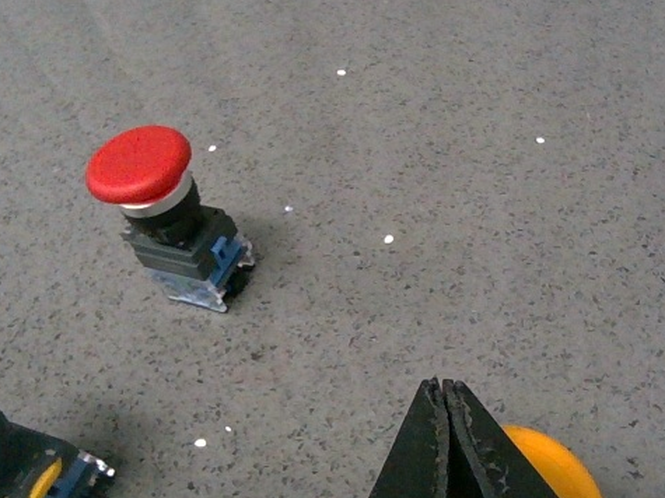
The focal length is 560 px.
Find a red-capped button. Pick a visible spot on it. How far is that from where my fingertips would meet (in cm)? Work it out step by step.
Where the fingertips would meet: pixel (420, 397), depth ≈ 10.0 cm
Red-capped button: pixel (139, 167), depth ≈ 20.0 cm
Forward = object depth − fingertip depth = 20.0 − 10.0 = 10.0 cm
Right of the fingertips ≈ -9.4 cm
Down from the fingertips ≈ -6.0 cm
Distance = √(forward² + right² + down²) = √(10.0² + (-9.4)² + (-6.0)²) = 15.0 cm
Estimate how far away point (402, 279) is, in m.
0.251
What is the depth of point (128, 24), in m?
0.441
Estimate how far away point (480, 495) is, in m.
0.071
